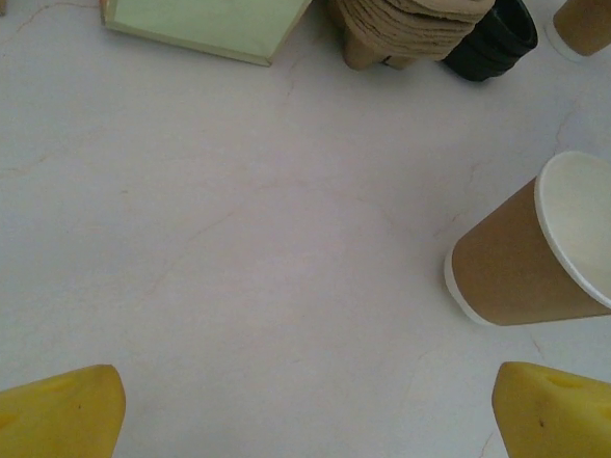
- What depth does the camera see the surface at (366, 242) at?
- Approximately 269 mm
- Is the distance from the camera to the surface at (576, 224) smaller than the distance from the camera to the surface at (306, 115)?
- Yes
- Give me the range from the camera to the surface at (152, 7).
- Approximately 228 mm
